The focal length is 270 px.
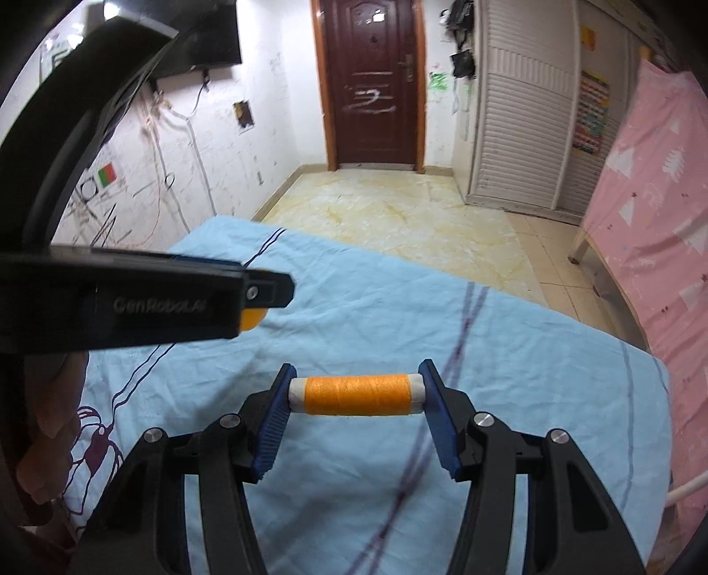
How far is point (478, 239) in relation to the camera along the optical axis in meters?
1.54

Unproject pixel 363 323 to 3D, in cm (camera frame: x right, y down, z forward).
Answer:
(0.6, 1.6, 19.2)

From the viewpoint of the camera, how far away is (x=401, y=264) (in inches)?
9.09

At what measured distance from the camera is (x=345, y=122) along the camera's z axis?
6.787ft

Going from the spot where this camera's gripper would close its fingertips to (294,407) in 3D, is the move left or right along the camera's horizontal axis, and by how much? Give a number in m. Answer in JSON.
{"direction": "left", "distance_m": 0.026}

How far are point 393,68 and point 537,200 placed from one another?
1604 millimetres

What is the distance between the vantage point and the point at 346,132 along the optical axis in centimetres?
213.7

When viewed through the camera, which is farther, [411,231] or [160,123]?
[411,231]

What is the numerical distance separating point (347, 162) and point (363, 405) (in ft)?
8.68

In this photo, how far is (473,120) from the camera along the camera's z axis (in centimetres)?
141.9

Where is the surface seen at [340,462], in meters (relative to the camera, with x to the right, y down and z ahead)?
(-0.008, 0.087, 0.128)

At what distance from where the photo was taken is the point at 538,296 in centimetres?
119.9

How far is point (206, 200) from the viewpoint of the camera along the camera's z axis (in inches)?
46.84

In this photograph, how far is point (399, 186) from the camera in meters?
2.09

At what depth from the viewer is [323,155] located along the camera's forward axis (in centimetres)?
232.3

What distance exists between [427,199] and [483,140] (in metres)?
0.64

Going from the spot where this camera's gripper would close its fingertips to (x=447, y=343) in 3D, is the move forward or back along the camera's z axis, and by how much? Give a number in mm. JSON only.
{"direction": "forward", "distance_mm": 47}

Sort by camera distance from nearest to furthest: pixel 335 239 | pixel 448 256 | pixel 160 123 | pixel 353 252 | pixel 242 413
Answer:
pixel 242 413 → pixel 353 252 → pixel 160 123 → pixel 448 256 → pixel 335 239

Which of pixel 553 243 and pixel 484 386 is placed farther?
pixel 553 243

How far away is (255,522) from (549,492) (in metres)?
0.14

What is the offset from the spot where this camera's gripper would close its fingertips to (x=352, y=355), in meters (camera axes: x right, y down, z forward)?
(-0.003, -0.001, 0.046)

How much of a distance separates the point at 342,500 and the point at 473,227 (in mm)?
1810

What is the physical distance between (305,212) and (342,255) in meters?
1.74

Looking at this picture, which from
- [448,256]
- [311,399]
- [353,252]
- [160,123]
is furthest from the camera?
[448,256]

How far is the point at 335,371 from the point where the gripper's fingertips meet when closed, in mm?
41

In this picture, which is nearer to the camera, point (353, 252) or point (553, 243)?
point (353, 252)

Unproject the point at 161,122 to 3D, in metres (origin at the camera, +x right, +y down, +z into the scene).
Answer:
(-0.826, -0.757, 0.734)
